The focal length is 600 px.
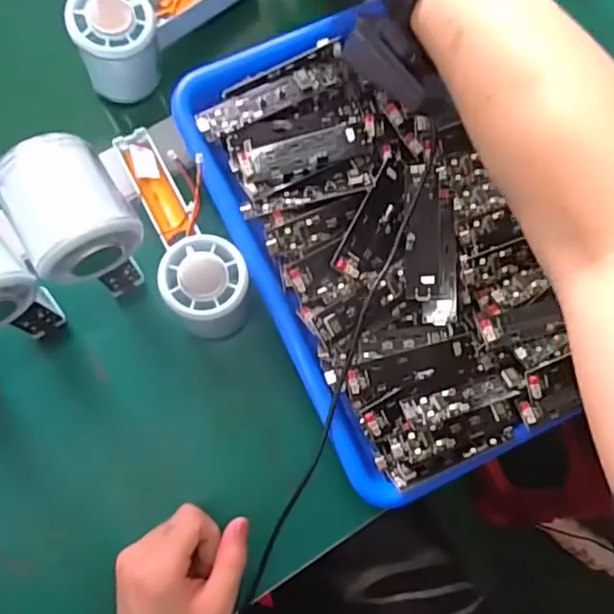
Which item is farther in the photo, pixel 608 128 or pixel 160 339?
pixel 160 339

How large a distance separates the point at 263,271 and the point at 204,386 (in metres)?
0.100

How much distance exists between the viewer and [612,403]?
0.254 metres

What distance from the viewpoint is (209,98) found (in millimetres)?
442

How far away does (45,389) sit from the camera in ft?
1.431

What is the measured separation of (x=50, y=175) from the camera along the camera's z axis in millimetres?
318

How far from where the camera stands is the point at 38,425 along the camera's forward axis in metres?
0.433

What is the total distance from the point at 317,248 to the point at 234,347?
0.099m

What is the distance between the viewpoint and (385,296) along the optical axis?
415mm

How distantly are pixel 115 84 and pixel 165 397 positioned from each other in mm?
233

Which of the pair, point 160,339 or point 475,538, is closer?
point 160,339

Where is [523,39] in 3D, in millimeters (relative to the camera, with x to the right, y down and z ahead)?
(100, -122, 290)

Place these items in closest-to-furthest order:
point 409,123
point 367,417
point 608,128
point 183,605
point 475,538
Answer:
point 608,128 → point 183,605 → point 367,417 → point 409,123 → point 475,538

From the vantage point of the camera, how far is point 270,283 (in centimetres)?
41.6

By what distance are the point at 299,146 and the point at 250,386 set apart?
6.96 inches

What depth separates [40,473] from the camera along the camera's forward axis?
0.431 metres

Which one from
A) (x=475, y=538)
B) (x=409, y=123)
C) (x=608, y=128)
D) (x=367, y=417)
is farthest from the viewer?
(x=475, y=538)

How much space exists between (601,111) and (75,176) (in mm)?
255

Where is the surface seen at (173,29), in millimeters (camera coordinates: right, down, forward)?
(-96, -198, 461)

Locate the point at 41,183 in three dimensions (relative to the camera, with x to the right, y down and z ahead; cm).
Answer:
(-13.5, -6.1, 31.7)

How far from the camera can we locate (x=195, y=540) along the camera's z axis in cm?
35.0

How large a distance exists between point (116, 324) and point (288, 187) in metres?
0.161

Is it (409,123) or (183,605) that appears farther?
(409,123)
